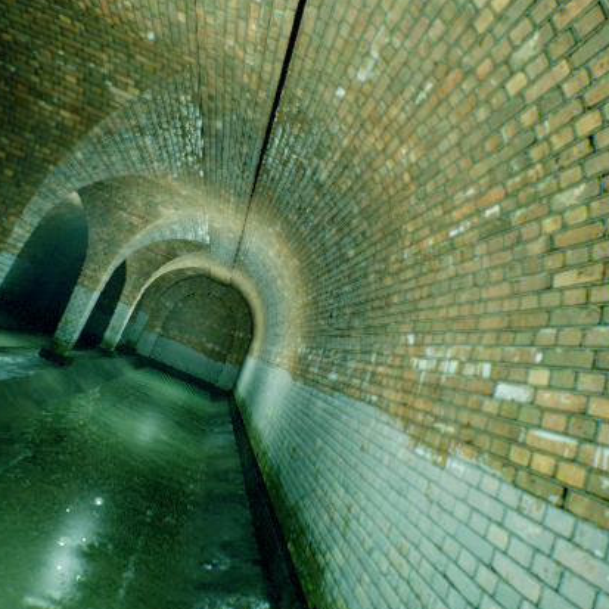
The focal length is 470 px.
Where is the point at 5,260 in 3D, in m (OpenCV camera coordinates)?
(-4.07, -0.60, 5.90)

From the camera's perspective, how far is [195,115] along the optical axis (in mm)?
5620

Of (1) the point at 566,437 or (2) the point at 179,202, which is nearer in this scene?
(1) the point at 566,437

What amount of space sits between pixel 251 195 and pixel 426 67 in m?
4.87

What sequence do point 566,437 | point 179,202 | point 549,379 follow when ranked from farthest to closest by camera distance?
1. point 179,202
2. point 549,379
3. point 566,437

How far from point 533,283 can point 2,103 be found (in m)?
6.16

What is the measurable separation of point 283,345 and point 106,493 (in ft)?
16.9

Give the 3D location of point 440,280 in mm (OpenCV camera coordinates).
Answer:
(956, -182, 3580)

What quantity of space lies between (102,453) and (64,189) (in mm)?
4207

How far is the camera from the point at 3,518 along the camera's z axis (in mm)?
4356

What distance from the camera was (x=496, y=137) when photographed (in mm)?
2757

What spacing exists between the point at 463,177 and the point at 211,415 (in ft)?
42.0

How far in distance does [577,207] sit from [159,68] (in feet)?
13.8

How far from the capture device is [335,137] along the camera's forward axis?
15.0ft

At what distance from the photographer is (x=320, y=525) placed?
14.4 feet

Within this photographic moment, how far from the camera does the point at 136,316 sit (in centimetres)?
2000

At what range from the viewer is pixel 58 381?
30.4 feet

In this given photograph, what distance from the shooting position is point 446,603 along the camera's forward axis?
8.04 ft

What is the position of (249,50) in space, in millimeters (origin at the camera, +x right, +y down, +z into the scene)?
(-478, -2178, 3895)

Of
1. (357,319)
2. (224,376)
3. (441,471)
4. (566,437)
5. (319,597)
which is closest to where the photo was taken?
(566,437)

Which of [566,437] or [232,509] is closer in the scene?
[566,437]

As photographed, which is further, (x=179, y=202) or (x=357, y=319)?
(x=179, y=202)

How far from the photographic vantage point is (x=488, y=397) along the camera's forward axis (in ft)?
8.89
